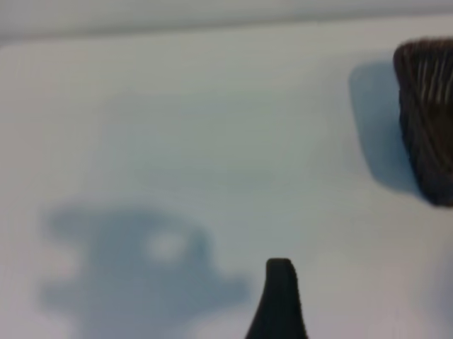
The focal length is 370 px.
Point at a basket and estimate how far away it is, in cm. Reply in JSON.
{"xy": [427, 120], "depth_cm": 37.9}
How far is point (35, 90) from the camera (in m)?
0.48
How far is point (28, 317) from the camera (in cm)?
33.8
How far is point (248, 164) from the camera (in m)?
0.42
